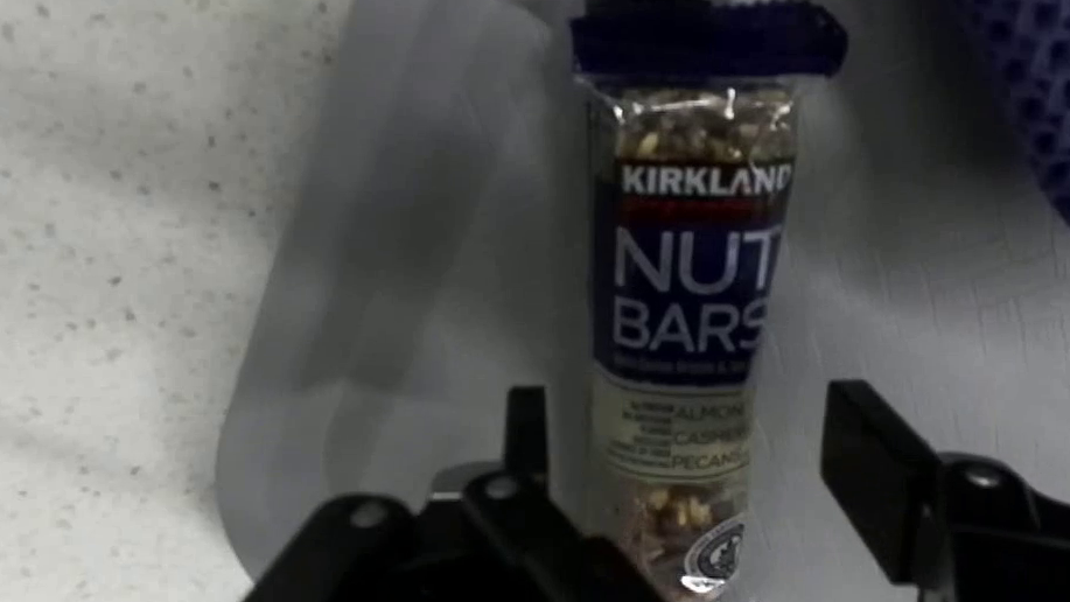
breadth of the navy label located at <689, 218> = 1.3 inches
